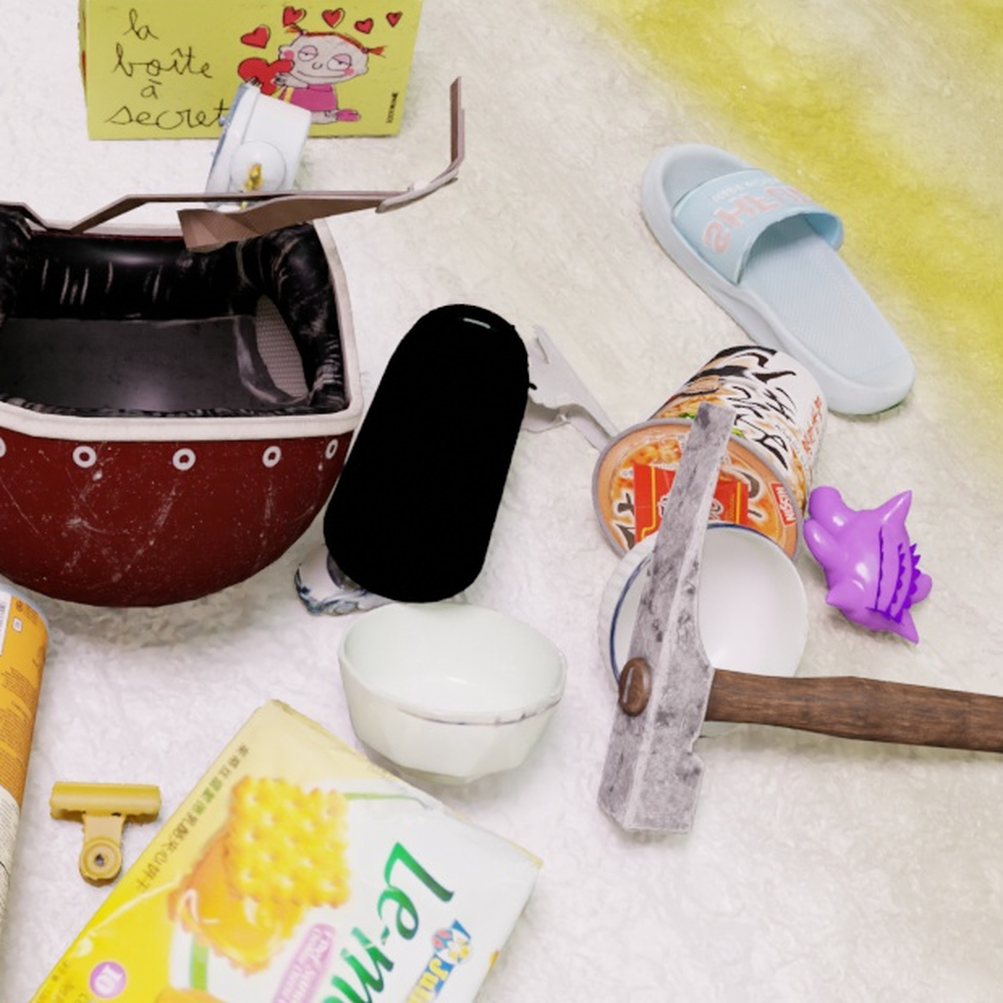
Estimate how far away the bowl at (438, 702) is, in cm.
75.3
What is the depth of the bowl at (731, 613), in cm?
81.3
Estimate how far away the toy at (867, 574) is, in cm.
87.9
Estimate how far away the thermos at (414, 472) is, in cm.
83.8
